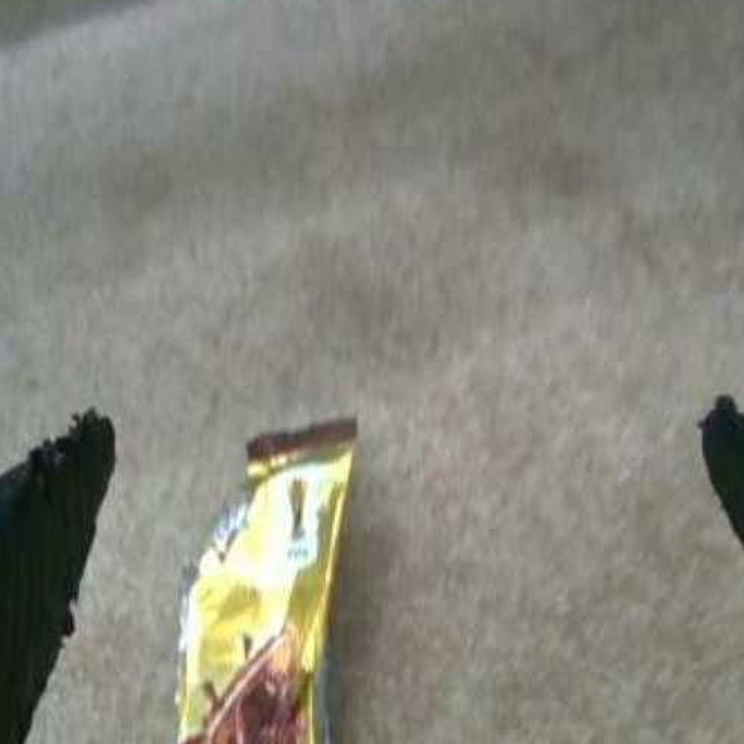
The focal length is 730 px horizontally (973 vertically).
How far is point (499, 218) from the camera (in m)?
0.37
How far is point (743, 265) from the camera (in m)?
0.34
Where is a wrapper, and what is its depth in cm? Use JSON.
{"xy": [262, 684], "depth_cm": 25.2}
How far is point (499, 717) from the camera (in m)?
0.27
